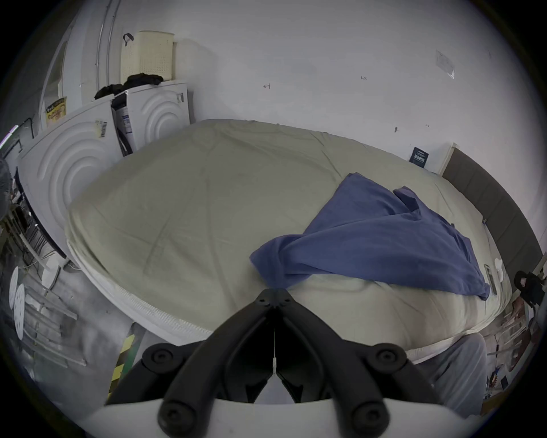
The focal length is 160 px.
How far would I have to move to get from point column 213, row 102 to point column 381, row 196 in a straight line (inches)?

52.2

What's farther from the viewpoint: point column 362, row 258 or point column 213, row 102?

point column 213, row 102

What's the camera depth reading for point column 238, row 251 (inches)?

9.9

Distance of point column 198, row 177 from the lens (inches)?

15.5

